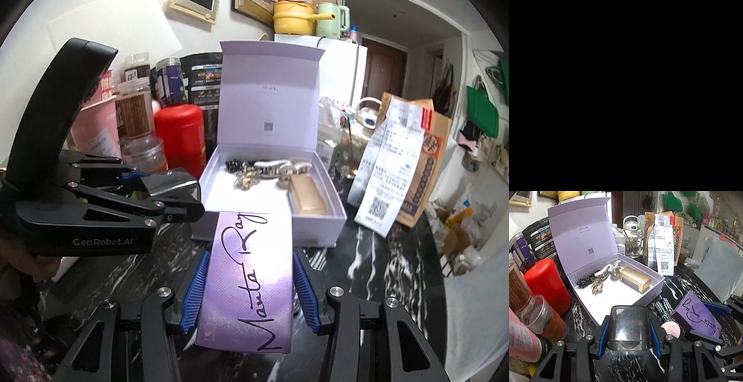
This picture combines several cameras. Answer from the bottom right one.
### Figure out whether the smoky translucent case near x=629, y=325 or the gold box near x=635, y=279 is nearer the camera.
the smoky translucent case

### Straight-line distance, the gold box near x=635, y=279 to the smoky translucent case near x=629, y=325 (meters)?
about 0.220 meters

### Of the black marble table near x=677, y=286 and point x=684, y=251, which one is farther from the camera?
point x=684, y=251

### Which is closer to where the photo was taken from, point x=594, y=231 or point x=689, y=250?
point x=594, y=231

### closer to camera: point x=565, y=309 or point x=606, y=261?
point x=565, y=309

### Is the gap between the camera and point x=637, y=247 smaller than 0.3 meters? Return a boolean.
false

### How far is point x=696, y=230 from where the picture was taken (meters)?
about 1.496 meters

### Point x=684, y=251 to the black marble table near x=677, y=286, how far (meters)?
about 1.757 meters

